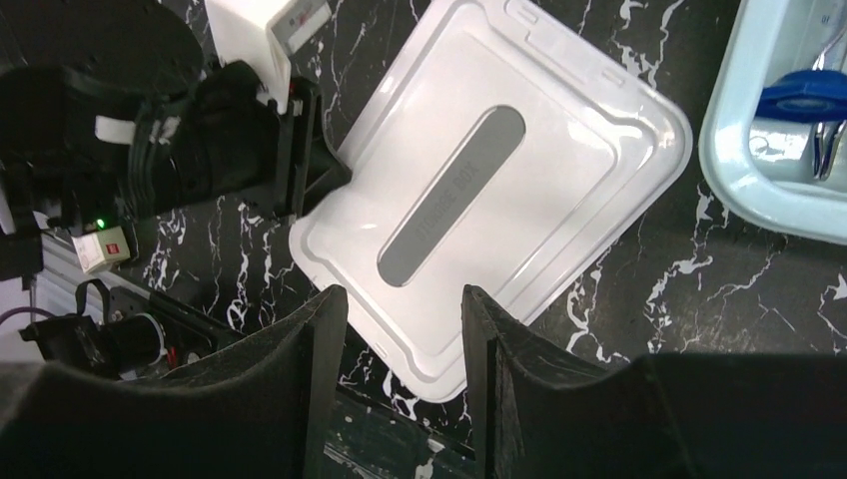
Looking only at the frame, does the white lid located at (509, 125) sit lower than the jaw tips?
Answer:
No.
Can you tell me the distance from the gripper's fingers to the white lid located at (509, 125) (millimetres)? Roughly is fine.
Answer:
215 mm.
